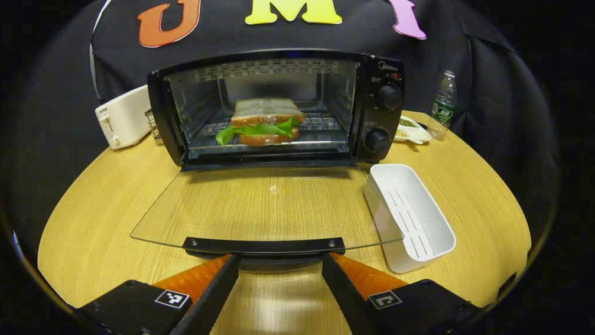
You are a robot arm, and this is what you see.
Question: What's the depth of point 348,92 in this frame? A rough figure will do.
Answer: Maybe 0.26 m.

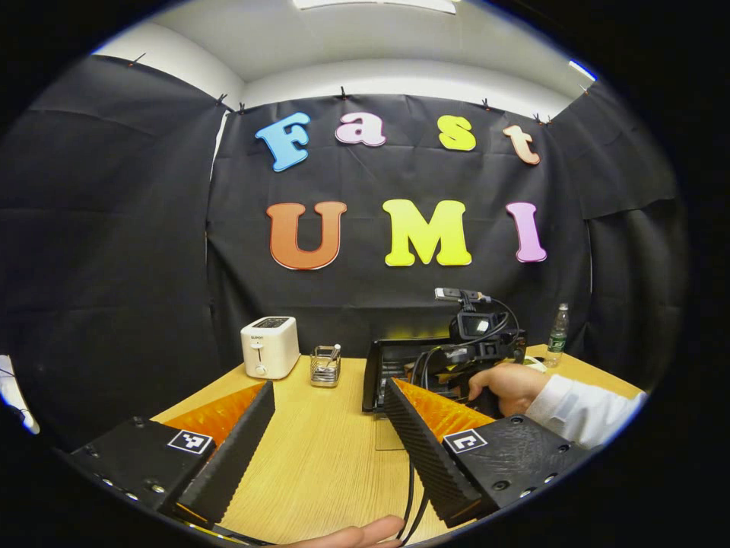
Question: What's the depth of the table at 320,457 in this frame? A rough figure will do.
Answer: Maybe 0.29 m.

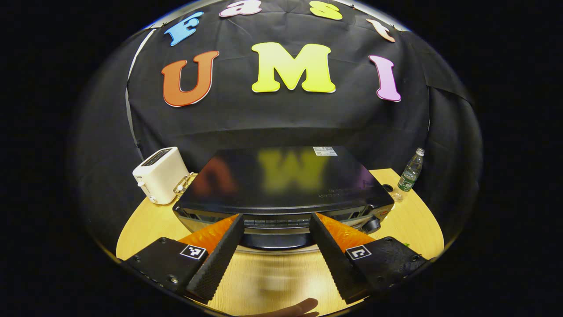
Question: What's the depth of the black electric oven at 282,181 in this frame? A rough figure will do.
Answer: Maybe 0.21 m.

